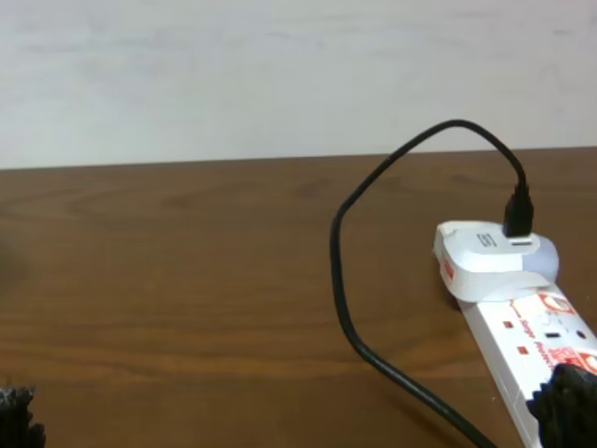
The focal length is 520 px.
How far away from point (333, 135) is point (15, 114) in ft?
1.22

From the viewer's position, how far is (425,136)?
59.5 cm

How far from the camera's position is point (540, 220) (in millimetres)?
465

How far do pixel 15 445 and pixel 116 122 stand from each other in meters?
0.55

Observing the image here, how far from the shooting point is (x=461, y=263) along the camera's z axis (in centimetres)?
32.5

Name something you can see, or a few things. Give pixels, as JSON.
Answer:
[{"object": "cable", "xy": [520, 214]}]

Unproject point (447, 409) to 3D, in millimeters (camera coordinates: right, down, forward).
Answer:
(82, 102, 285)

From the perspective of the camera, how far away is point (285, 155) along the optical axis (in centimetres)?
61.0

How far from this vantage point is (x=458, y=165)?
0.57 meters

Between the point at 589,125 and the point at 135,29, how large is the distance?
0.51m

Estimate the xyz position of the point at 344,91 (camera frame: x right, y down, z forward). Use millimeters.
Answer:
(50, -146, 571)

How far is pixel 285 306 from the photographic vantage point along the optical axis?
1.229 feet

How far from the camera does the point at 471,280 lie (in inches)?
12.81

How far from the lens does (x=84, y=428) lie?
0.28 m

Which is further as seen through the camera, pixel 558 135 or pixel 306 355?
pixel 558 135

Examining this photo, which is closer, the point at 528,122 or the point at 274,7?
the point at 274,7

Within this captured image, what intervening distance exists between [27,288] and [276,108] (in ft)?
1.05

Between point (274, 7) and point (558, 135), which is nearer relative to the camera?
point (274, 7)
